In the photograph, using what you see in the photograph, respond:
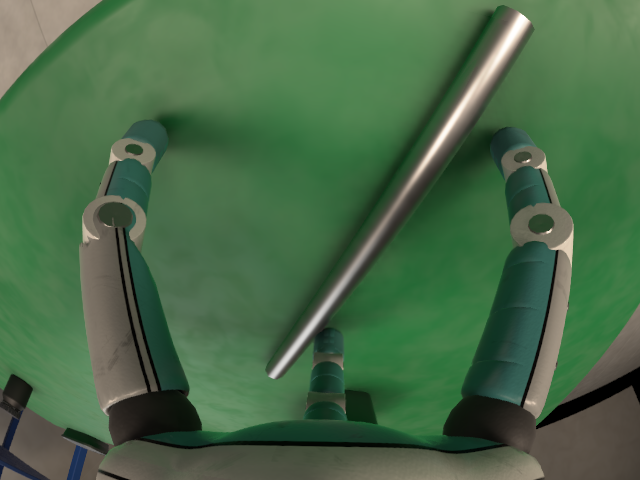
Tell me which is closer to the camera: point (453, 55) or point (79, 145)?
point (453, 55)

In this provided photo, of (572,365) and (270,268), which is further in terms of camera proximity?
(572,365)

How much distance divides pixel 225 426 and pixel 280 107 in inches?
16.64

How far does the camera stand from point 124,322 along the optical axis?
51 mm

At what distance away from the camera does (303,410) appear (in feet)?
1.012

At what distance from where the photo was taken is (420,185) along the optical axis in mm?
116

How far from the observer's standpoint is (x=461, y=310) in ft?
0.630

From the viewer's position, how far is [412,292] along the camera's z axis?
179 millimetres

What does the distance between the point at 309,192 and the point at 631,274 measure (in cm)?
28.4

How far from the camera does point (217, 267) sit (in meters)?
0.168

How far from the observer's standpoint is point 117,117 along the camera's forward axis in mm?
112

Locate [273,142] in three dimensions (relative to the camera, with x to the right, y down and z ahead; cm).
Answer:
(-1.9, -4.0, 12.3)

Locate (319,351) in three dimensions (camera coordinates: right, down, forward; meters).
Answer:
(0.000, 0.063, 0.168)

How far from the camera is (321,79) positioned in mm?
106

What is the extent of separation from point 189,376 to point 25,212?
207 mm

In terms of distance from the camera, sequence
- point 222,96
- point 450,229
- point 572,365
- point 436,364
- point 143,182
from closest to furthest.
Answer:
point 143,182 < point 222,96 < point 450,229 < point 436,364 < point 572,365

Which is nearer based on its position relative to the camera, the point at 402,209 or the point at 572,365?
the point at 402,209

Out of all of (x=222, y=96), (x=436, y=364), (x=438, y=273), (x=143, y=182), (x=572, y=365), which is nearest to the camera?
(x=143, y=182)

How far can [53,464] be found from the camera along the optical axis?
2236 mm

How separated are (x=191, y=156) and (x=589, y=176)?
0.669 feet

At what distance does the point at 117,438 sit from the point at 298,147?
115 mm

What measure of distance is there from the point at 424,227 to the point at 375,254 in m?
0.031

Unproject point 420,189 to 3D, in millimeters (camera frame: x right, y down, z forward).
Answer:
(39, -20, 117)
